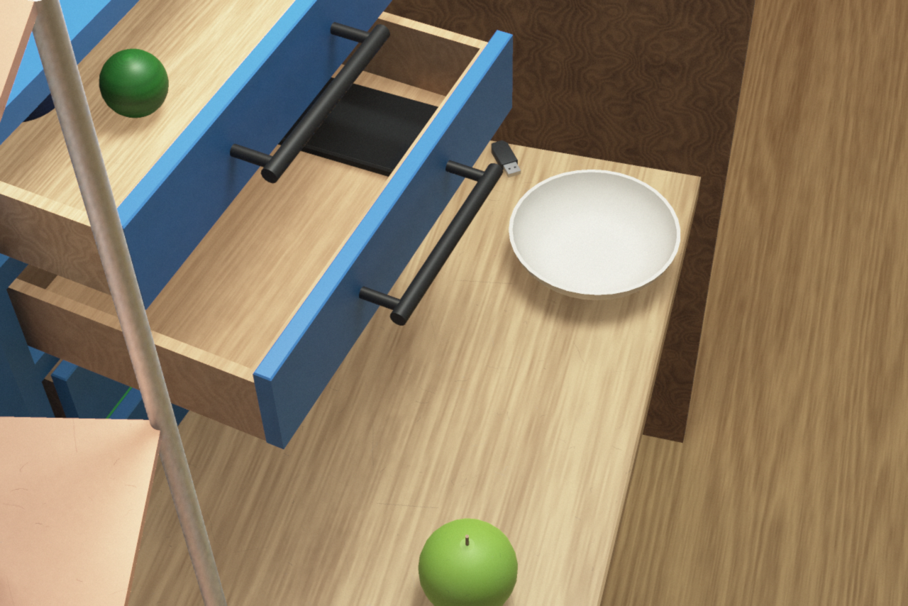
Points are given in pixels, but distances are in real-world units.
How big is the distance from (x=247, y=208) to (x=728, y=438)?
1.220 metres

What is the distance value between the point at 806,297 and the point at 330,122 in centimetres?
134.9

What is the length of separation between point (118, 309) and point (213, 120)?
169mm

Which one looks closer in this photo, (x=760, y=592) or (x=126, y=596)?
(x=126, y=596)

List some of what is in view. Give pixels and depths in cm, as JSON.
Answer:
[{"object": "USB stick", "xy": [505, 157], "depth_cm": 132.3}]

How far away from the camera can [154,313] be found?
3.161ft

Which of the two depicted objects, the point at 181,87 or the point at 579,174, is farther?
the point at 579,174

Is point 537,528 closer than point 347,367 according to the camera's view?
Yes

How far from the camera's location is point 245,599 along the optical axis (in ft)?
3.458

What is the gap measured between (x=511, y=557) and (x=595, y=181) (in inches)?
15.16

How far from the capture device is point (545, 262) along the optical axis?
1245 mm

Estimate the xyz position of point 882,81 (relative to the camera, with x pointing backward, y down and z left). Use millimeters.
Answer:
(-2566, -378, -730)

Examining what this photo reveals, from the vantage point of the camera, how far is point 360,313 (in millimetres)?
936

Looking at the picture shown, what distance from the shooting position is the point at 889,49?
2.619m

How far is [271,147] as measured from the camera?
3.042 feet

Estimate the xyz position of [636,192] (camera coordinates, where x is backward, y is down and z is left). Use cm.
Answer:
(-126.6, -9.3, -15.3)

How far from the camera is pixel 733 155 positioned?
2458mm

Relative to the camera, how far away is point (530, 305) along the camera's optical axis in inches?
48.14
